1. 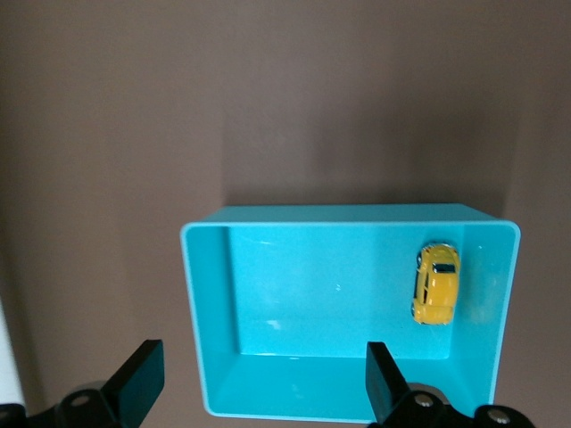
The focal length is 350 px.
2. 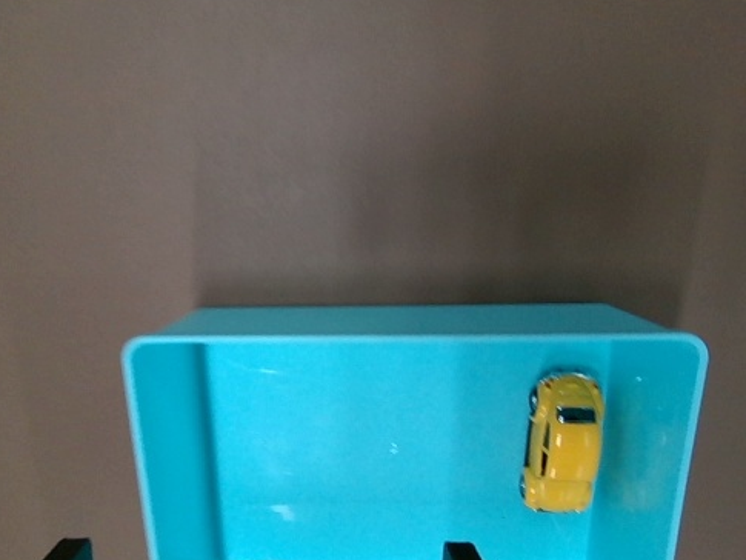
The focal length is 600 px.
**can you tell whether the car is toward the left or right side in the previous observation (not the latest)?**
right

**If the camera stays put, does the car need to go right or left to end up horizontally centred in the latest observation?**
left

